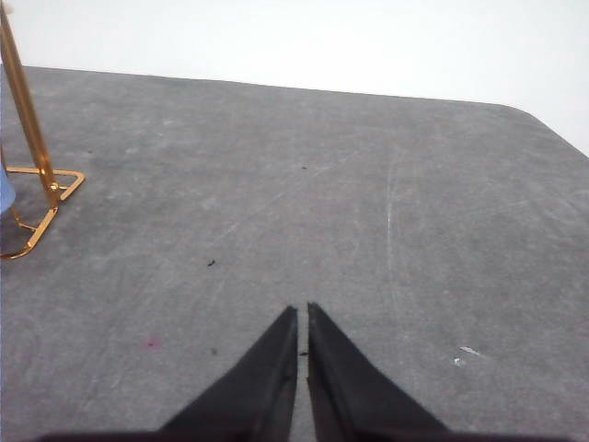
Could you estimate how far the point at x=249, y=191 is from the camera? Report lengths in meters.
about 0.400 meters

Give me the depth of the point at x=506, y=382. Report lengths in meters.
about 0.244 meters

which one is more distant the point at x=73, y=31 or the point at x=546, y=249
the point at x=73, y=31

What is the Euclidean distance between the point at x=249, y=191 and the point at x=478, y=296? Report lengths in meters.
about 0.219 meters

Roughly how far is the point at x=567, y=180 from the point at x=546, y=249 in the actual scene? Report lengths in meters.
about 0.168 meters

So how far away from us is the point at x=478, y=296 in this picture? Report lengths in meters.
about 0.304 meters

